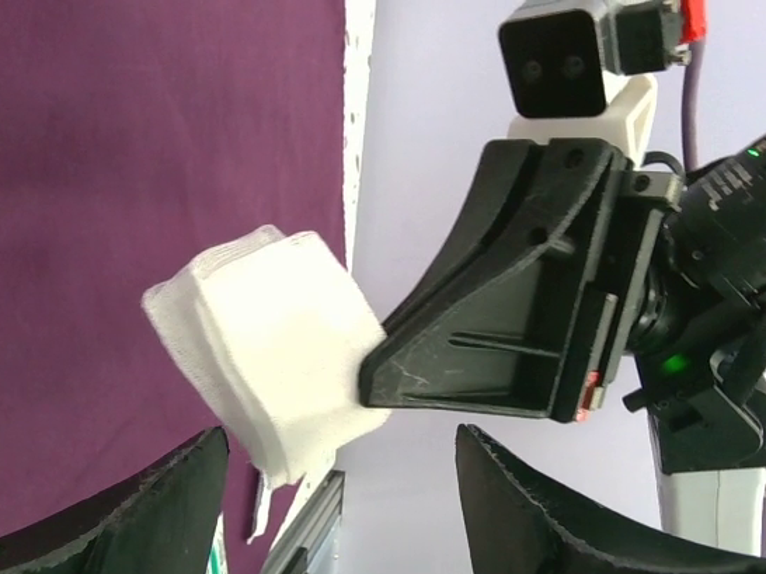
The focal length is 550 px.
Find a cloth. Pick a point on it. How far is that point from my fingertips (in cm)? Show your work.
Where the fingertips would meet: at (342, 431), depth ≈ 14.8 cm
Cloth: at (265, 322), depth ≈ 14.3 cm
Ahead = object depth - fingertip depth = 14.3 - 14.8 = -0.5 cm
Right of the fingertips ≈ -2.0 cm
Down from the fingertips ≈ -2.9 cm
Total distance = √(ahead² + right² + down²) = √((-0.5)² + (-2.0)² + (-2.9)²) = 3.6 cm
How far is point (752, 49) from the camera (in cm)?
66.6
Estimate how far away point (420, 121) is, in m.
0.76
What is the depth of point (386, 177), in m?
0.78
